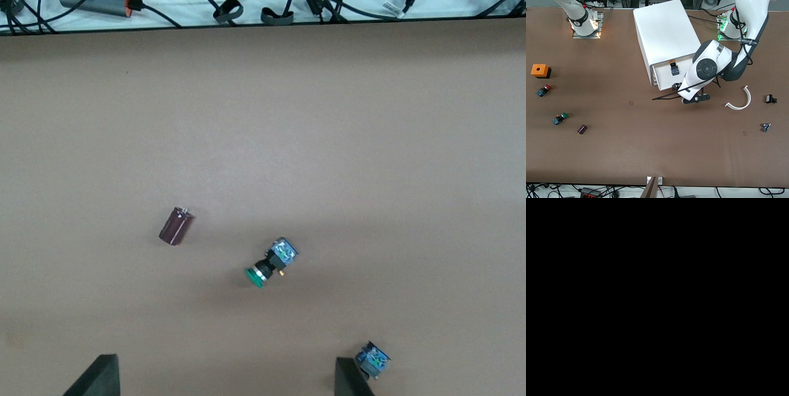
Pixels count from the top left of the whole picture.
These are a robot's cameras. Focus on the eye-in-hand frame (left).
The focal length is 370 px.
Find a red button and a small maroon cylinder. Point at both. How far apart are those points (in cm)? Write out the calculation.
Red button: at (373, 360), depth ≈ 55.6 cm
Small maroon cylinder: at (176, 226), depth ≈ 53.7 cm
Difference across the image ≈ 35.7 cm
Depth difference = 55.6 - 53.7 = 1.9 cm
Total distance = sqrt(difference across the image^2 + depth difference^2) = sqrt(35.7^2 + 1.9^2) = 35.8 cm
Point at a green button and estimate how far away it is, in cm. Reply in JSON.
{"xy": [269, 265], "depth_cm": 54.7}
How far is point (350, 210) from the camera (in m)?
0.56
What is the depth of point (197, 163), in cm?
55.2
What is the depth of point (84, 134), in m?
0.55
